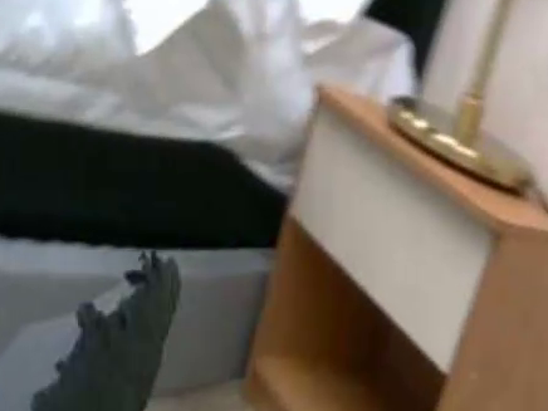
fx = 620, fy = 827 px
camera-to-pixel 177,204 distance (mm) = 953
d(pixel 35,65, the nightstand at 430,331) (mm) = 525
